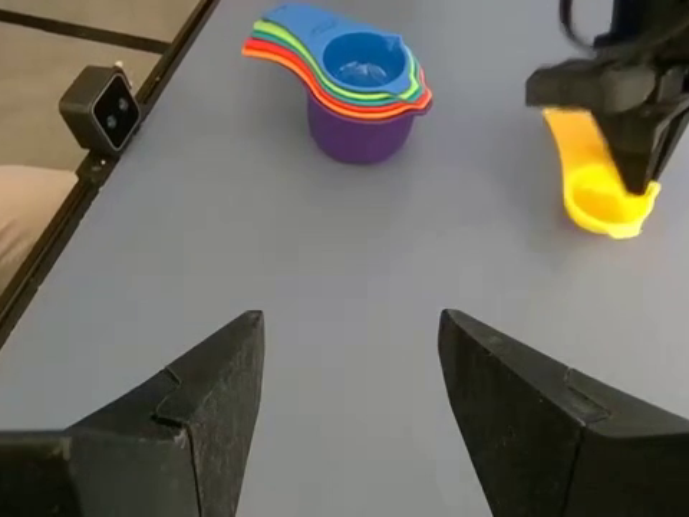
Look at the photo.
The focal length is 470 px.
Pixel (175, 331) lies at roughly 28.0 cm from the camera.
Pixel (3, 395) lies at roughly 25.6 cm from the camera.
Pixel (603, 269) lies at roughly 31.7 cm from the camera.
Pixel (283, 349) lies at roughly 27.8 cm from the camera.
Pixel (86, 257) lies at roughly 29.9 cm from the camera.
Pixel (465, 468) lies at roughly 25.2 cm from the camera.
